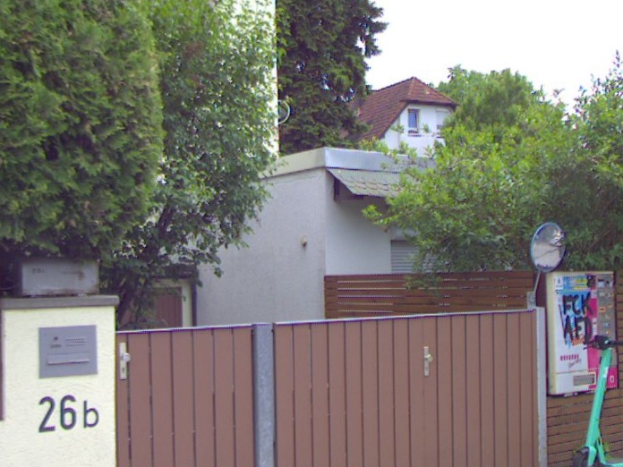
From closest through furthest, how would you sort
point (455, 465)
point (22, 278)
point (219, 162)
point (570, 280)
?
point (22, 278), point (455, 465), point (219, 162), point (570, 280)

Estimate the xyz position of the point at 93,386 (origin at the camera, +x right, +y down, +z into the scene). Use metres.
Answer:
(-1.31, 0.88, 5.14)

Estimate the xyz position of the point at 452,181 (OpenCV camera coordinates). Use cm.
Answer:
(128, -46, 848)

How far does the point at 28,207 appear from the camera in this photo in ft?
15.4

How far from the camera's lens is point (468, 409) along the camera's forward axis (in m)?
7.29

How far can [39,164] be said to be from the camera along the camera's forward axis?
468 cm

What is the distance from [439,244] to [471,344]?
234 cm

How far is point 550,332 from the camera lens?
7820 millimetres

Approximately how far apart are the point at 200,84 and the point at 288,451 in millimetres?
3337

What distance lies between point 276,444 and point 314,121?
24.4 metres

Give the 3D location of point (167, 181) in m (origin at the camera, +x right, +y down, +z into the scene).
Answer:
(-1.22, -0.42, 7.35)

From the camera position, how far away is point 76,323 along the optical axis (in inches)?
200

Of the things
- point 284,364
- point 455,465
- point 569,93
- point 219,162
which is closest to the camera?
point 284,364

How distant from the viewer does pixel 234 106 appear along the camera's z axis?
795 centimetres

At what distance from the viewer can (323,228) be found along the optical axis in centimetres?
1011

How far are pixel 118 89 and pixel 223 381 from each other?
2.00m

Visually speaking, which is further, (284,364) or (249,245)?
(249,245)

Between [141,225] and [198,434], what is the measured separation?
1.97 metres

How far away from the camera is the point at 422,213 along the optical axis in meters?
9.18

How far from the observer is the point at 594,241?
8.74 m

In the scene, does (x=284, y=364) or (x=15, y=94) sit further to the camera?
(x=284, y=364)

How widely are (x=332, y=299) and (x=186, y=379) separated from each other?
443cm

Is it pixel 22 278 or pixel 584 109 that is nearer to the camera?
pixel 22 278
